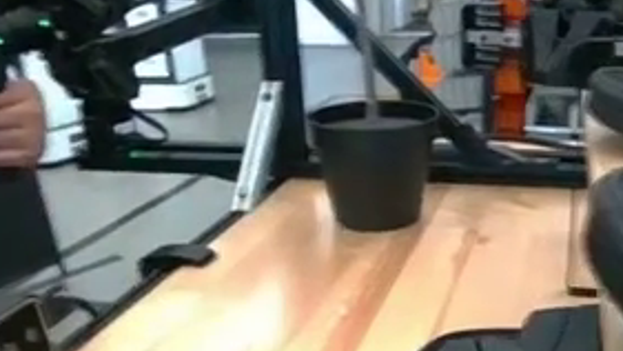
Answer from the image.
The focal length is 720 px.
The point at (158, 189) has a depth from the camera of 25 in.
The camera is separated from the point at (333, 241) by 20 in.
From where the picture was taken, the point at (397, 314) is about 16 in away.
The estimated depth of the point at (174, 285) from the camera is 18 in.
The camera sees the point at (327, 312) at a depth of 17 in.
